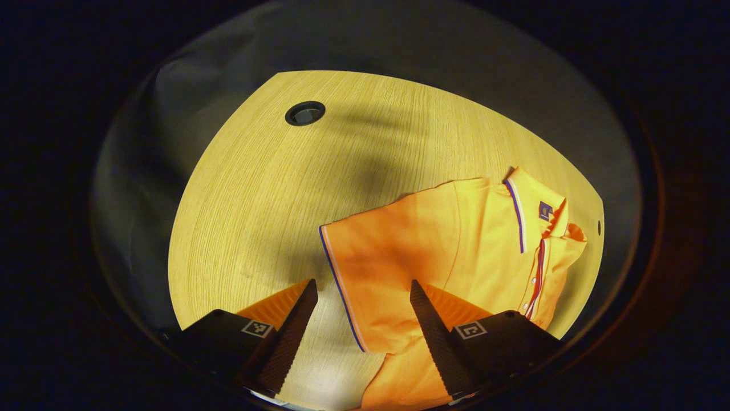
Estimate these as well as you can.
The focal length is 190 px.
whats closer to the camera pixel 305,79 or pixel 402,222 pixel 402,222
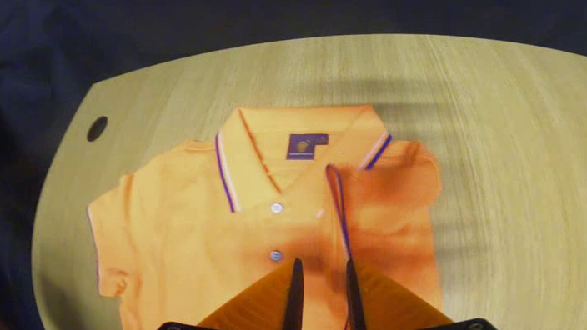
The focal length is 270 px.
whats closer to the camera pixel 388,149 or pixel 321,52 pixel 388,149
